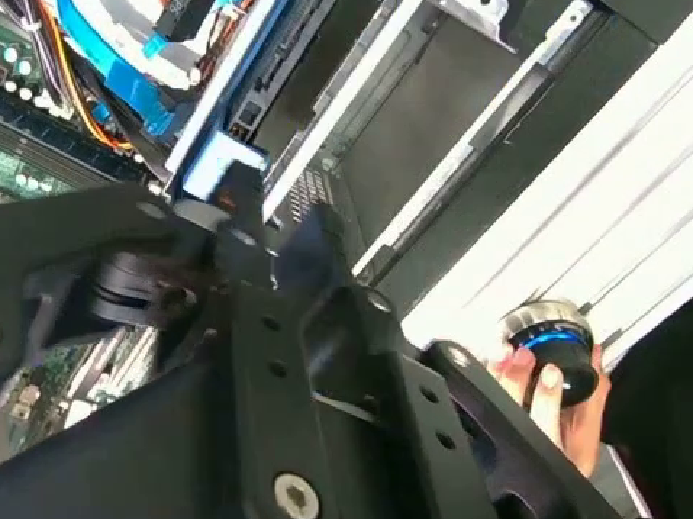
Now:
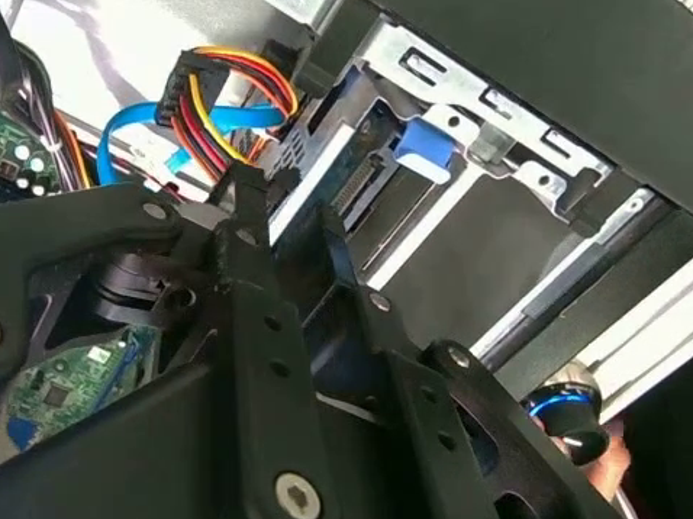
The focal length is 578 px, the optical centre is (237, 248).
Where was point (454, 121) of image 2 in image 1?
out of view
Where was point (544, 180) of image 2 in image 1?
[485, 0]
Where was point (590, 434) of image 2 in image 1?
[579, 372]
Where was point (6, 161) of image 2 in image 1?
out of view
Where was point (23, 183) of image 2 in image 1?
[12, 87]
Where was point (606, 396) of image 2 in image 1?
[599, 342]
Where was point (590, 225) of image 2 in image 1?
[530, 39]
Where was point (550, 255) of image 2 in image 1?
[498, 89]
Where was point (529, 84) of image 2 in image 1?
out of view
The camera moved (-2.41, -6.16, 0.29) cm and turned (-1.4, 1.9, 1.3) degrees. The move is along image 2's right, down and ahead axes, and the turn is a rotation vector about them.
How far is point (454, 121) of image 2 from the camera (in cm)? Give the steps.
Match in image 1: out of view, so can't triangulate
Depth ≈ 16.2 cm
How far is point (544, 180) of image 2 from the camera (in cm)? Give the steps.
Match in image 1: (485, 0)
Lens distortion: small
Without the rotation = (485, 0) rotated by (1.4, -1.9, -1.3) degrees = (459, -19)
Parallax in y = -19 - 180 = -199 px
Pixels from centre = -19 - 248 = -267 px
Depth = (focal length * move down - pixels from centre * move ahead) / parallax = (578 * (-6.16) - (-267) * 0.29) / (-199) = (-3560.48 - (-77.43)) / (-199) = -3483.05 / (-199) = 17.5 cm
